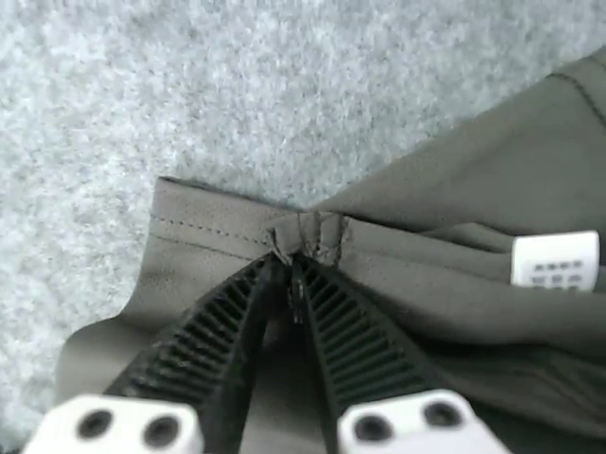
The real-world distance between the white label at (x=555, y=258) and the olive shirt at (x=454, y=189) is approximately 1.2 inches.
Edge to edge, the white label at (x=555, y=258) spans 0.6 inches.
